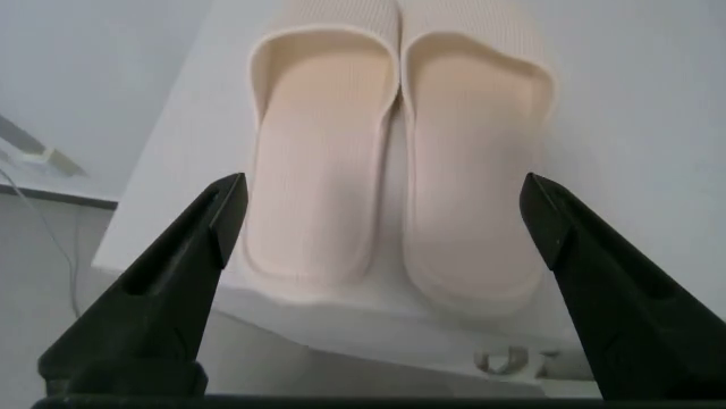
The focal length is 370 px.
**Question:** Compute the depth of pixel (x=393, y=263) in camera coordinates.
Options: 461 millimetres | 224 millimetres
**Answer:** 224 millimetres

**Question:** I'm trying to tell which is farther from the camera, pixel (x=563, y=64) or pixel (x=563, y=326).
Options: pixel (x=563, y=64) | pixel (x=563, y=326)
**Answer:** pixel (x=563, y=64)

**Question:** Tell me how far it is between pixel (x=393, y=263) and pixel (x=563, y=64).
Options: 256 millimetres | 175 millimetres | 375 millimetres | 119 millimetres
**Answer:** 256 millimetres

